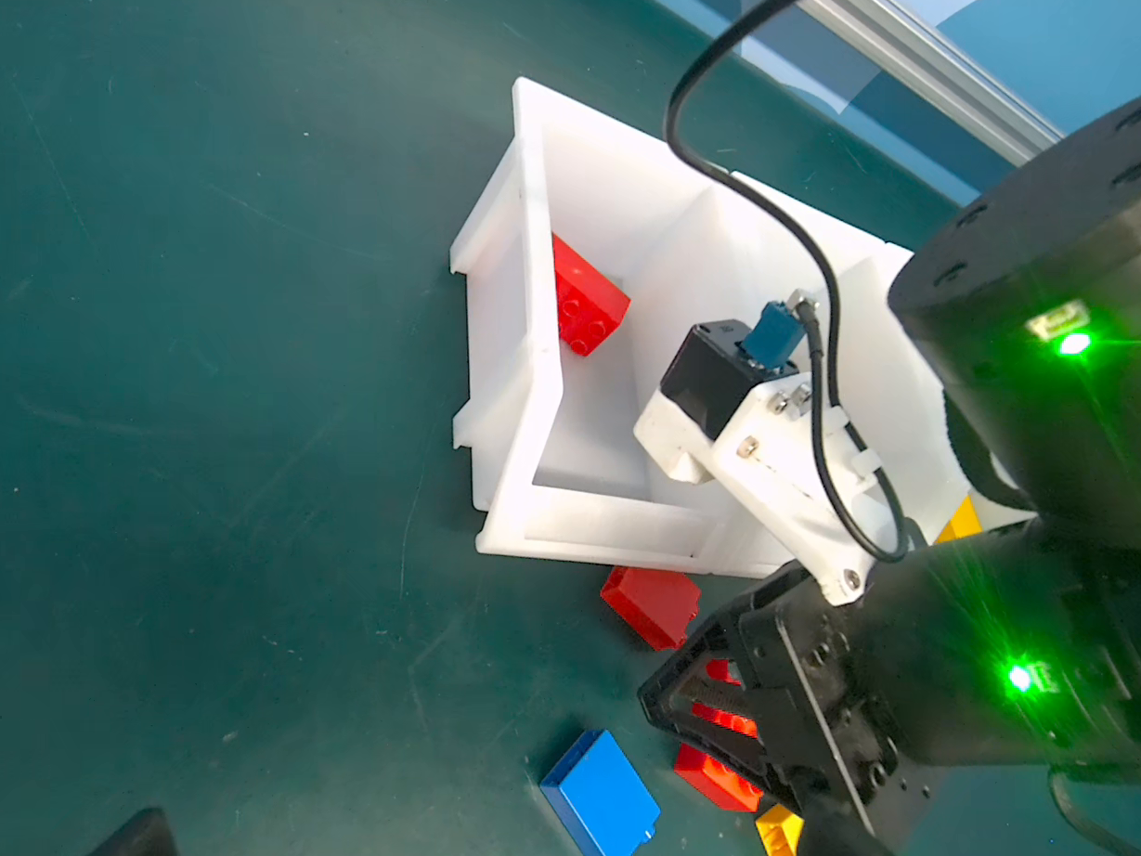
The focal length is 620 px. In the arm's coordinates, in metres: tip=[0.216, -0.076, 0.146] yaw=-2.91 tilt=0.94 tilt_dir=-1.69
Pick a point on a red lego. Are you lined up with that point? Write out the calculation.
Red lego: at (654, 598)
Going straight down, the gripper lands at: (302, 776)
Gap right in the picture ≈ 0.143 m
Gap up in the picture ≈ 0.063 m
Picture right, in the arm's axes = (cos(yaw), sin(yaw)) = (cos(-2.91), sin(-2.91)) = (-0.973, -0.230)
Picture up, in the arm's axes = (-sin(yaw), cos(yaw)) = (0.230, -0.973)
Move = gap right × picture right + gap up × picture up = 0.143 × (-0.973, -0.230) + 0.063 × (0.230, -0.973) = (-0.125, -0.094) m
New position = tip + move = (0.216, -0.076) + (-0.125, -0.094) = (0.091, -0.170) m
Distance to move = √((-0.125)² + (-0.094)²) = 0.156 m
Lined up (within 0.02 m)? 0.156 ≥ 0.02, so no
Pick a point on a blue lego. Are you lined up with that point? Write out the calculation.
Blue lego: at (598, 796)
Going straight down, the gripper lands at: (302, 776)
Gap right in the picture ≈ 0.109 m
Gap up in the picture ≈ -0.009 m
Picture right, in the arm's axes = (cos(yaw), sin(yaw)) = (cos(-2.91), sin(-2.91)) = (-0.973, -0.230)
Picture up, in the arm's axes = (-sin(yaw), cos(yaw)) = (0.230, -0.973)
Move = gap right × picture right + gap up × picture up = 0.109 × (-0.973, -0.230) + (-0.009) × (0.230, -0.973) = (-0.108, -0.016) m
New position = tip + move = (0.216, -0.076) + (-0.108, -0.016) = (0.108, -0.092) m
Distance to move = √((-0.108)² + (-0.016)²) = 0.109 m
Lined up (within 0.02 m)? 0.109 ≥ 0.02, so no
